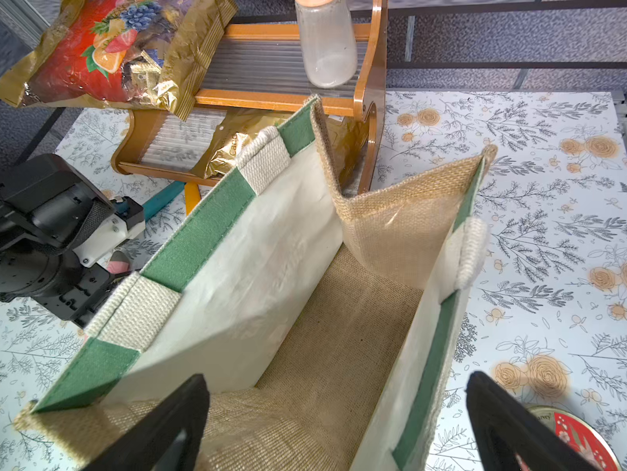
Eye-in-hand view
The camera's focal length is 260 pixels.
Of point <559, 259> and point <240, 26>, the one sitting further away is point <240, 26>.
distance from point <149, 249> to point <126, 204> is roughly 10.5cm
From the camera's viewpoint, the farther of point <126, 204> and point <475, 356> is point <126, 204>.
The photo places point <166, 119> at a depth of 61.4cm.
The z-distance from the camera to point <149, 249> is 47.9cm.
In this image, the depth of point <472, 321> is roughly 32.4cm.
